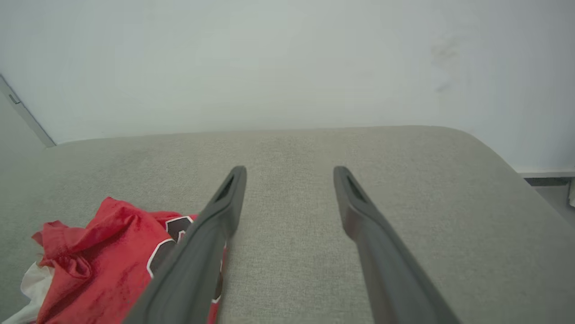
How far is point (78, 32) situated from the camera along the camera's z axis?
1.946 ft

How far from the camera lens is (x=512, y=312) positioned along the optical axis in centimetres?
18.5

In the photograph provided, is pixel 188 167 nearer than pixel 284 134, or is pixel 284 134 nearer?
pixel 188 167

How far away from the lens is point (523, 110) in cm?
57.6

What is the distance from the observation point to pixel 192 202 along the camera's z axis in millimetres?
323

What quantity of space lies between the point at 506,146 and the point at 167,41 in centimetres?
103.5

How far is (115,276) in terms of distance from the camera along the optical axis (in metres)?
0.21

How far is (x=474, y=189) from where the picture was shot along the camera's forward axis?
304 mm

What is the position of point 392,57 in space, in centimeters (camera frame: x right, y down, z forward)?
(26.7, -25.7, 54.7)

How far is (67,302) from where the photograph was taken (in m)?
0.19

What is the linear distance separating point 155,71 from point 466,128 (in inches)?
36.48

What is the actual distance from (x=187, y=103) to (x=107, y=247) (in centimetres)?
53.5

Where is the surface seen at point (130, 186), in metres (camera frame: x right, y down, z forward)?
(-0.270, 0.046, 0.372)

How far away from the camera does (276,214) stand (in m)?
0.29

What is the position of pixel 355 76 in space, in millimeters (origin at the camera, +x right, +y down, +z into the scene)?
(183, -221, 584)

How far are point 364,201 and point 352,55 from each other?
565 mm

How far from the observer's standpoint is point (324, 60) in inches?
22.42

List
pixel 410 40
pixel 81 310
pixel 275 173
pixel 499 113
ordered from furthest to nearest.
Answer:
pixel 499 113 → pixel 410 40 → pixel 275 173 → pixel 81 310

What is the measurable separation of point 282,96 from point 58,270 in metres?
0.57

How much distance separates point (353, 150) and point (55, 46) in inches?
36.03

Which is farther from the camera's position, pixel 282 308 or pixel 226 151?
pixel 226 151

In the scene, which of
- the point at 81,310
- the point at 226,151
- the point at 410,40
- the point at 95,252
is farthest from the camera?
the point at 410,40

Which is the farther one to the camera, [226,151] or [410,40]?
[410,40]
